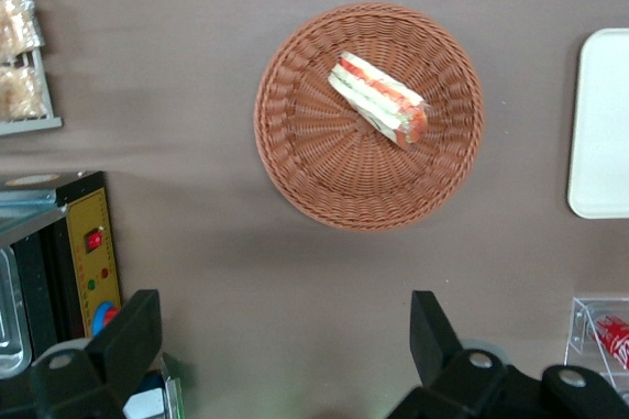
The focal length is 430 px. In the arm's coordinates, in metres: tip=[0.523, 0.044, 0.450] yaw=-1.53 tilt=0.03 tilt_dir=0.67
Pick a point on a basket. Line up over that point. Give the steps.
Basket: pixel (296, 149)
Spot straight below the gripper: (315, 153)
Error right in the image ≈ -0.027 m
Error up in the image ≈ 0.006 m
Image right, in the arm's axes = (cos(yaw), sin(yaw)) = (cos(-1.53), sin(-1.53)) = (0.041, -0.999)
Image up, in the arm's axes = (-sin(yaw), cos(yaw)) = (0.999, 0.041)
Move = error right × image right + error up × image up = -0.027 × (0.041, -0.999) + 0.006 × (0.999, 0.041) = (0.005, 0.027) m
Goal = tip + move = (0.523, 0.044) + (0.005, 0.027) = (0.528, 0.071) m
Length of the move = √(0.005² + 0.027²) = 0.027 m
Lined up already (within 0.02 m)? 0.027 ≥ 0.02, so no
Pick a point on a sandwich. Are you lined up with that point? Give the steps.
Sandwich: pixel (379, 97)
Spot straight below the gripper: (315, 153)
Error right in the image ≈ 0.077 m
Error up in the image ≈ 0.076 m
Image right, in the arm's axes = (cos(yaw), sin(yaw)) = (cos(-1.53), sin(-1.53)) = (0.041, -0.999)
Image up, in the arm's axes = (-sin(yaw), cos(yaw)) = (0.999, 0.041)
Move = error right × image right + error up × image up = 0.077 × (0.041, -0.999) + 0.076 × (0.999, 0.041) = (0.079, -0.074) m
Goal = tip + move = (0.523, 0.044) + (0.079, -0.074) = (0.602, -0.030) m
Length of the move = √(0.079² + (-0.074)²) = 0.108 m
Lined up (within 0.02 m)? 0.108 ≥ 0.02, so no
